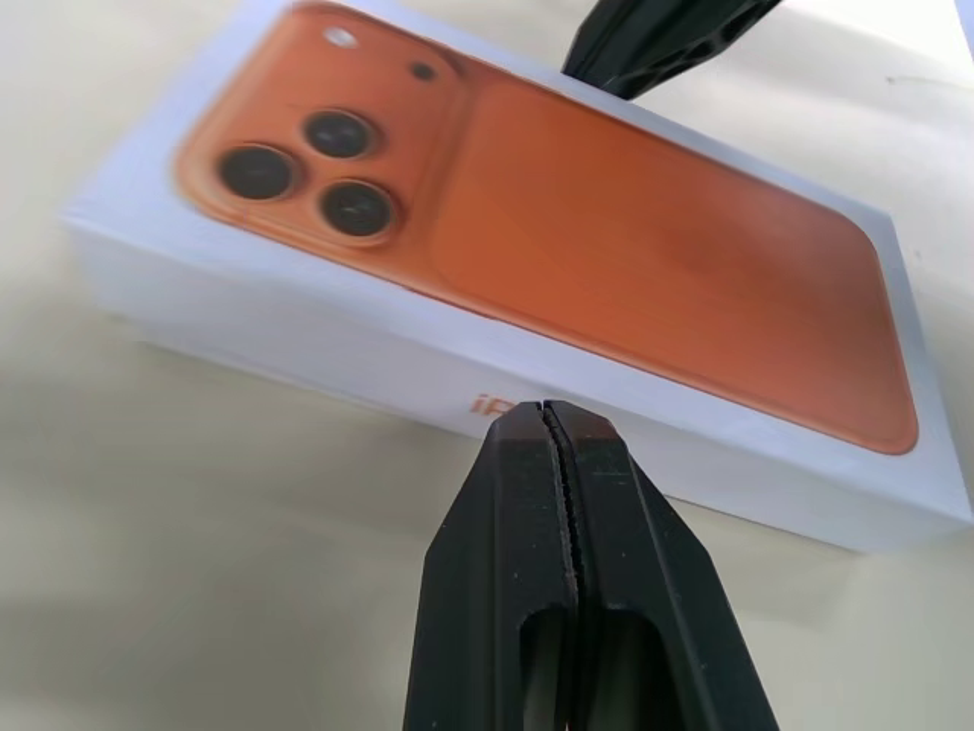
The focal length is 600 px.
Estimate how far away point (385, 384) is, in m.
0.117
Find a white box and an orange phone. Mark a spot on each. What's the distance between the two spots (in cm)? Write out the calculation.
White box: pixel (210, 290), depth ≈ 10.2 cm
Orange phone: pixel (373, 148), depth ≈ 11.5 cm
Gap across the image ≈ 3.8 cm
Depth gap = 11.5 - 10.2 = 1.3 cm
Straight-line distance = sqrt(gap across the image^2 + depth gap^2) = sqrt(3.8^2 + 1.3^2) = 4.0 cm
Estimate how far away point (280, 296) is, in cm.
10.0
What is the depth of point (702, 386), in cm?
10.8
